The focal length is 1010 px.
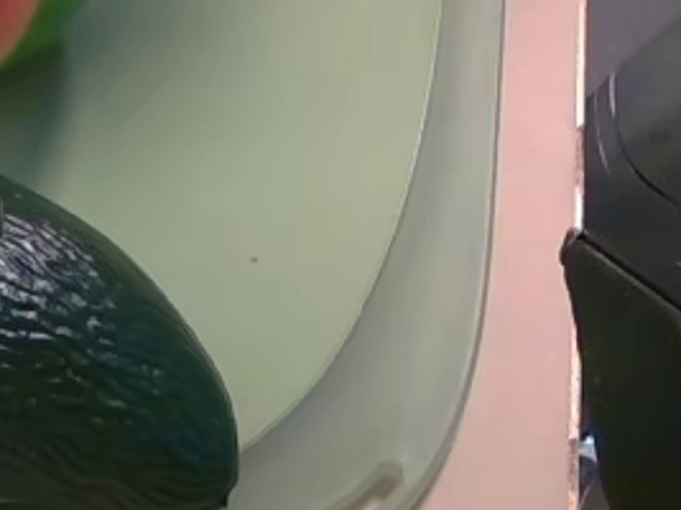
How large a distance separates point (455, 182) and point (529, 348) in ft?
0.145

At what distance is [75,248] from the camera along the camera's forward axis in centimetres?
17.5

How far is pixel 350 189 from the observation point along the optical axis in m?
0.241

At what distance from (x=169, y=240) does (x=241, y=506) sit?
0.212 ft

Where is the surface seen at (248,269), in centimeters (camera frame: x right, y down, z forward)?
(-2.1, 0.3, 23.0)

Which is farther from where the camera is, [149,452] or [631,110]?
[631,110]

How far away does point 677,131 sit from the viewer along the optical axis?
53.9 centimetres

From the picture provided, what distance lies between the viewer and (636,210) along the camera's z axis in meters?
0.586

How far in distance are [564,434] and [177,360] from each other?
0.083 m

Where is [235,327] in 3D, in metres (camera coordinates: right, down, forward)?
(-0.023, 0.016, 0.222)

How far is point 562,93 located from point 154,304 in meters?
0.130

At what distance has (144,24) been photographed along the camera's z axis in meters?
0.272

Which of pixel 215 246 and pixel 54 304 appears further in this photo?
pixel 215 246

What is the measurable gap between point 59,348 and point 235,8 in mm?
138

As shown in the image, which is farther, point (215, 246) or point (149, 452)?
point (215, 246)

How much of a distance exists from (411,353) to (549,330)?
30 millimetres

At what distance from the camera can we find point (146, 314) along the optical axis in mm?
177

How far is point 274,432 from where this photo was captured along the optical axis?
211 mm

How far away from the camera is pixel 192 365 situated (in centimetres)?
18.2

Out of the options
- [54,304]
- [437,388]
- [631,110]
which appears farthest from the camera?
[631,110]

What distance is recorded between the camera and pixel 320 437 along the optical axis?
210 millimetres

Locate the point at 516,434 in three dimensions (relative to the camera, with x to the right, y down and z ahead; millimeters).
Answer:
(35, 36, 212)

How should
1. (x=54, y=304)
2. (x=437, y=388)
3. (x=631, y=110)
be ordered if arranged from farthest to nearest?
1. (x=631, y=110)
2. (x=437, y=388)
3. (x=54, y=304)
